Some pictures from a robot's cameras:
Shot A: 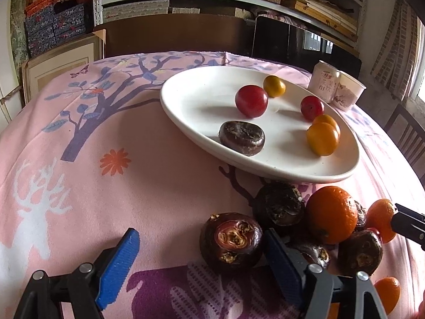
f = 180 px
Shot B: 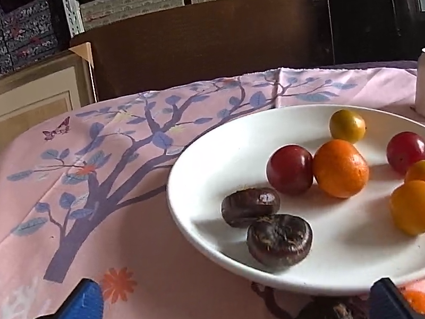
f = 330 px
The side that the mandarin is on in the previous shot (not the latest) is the right.
